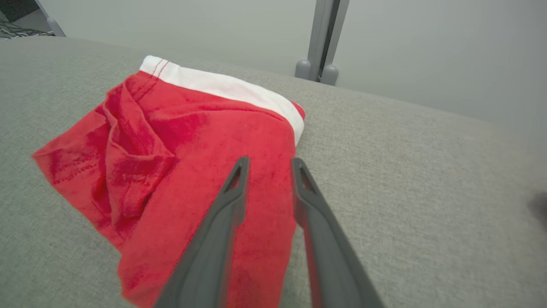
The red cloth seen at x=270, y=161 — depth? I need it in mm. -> about 135 millimeters
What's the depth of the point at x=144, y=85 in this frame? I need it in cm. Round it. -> about 18 centimeters
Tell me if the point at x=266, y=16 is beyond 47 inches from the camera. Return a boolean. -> false
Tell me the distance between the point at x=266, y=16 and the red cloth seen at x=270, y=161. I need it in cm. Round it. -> about 48 centimeters
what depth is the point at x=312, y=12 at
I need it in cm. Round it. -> about 45 centimeters
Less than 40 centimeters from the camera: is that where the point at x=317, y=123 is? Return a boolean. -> true
